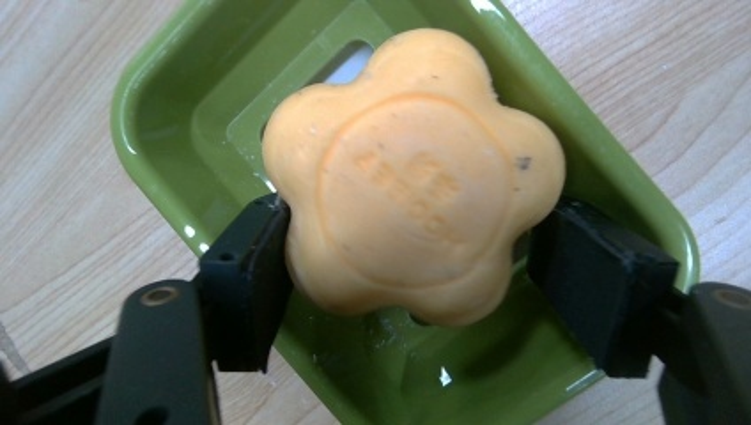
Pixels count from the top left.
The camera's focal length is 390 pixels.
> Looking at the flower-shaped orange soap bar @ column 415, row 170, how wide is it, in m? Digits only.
0.052
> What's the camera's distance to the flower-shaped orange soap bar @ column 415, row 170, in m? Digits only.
0.062
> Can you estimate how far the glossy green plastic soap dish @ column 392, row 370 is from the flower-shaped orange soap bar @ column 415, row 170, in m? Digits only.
0.083
